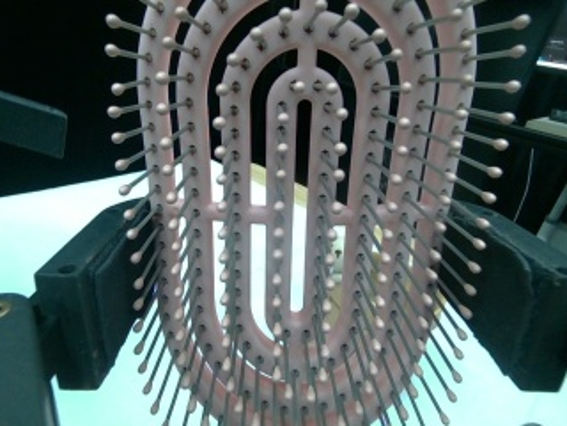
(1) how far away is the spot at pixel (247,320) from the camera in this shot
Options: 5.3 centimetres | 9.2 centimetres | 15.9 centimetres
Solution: 9.2 centimetres
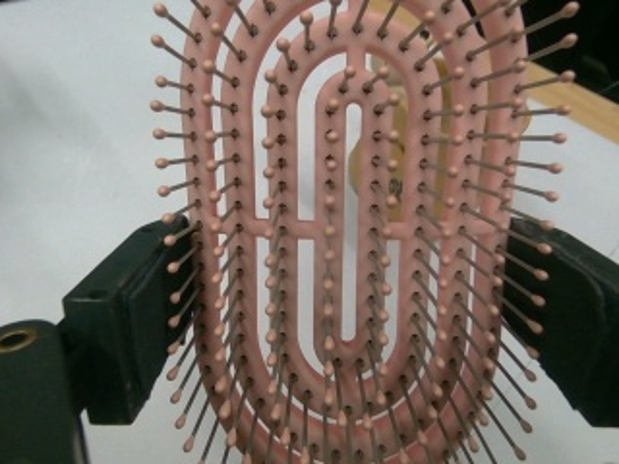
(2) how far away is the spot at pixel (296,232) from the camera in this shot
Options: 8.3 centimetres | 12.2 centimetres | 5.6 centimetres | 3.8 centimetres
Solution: 8.3 centimetres
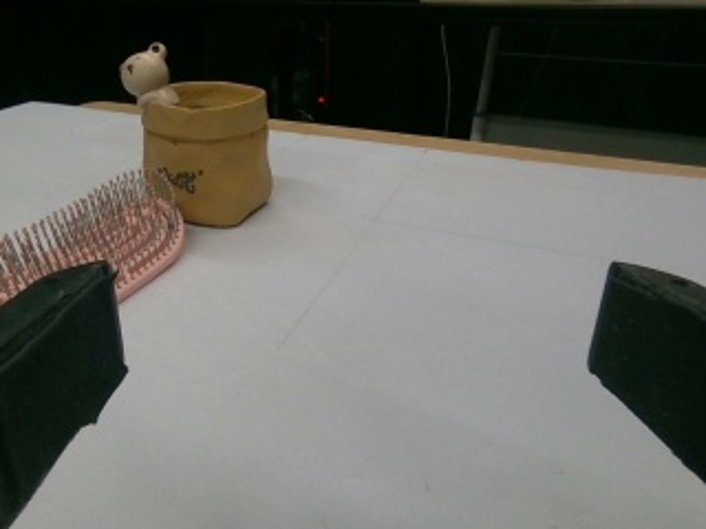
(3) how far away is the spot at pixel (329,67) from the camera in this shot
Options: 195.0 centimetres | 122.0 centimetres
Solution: 195.0 centimetres
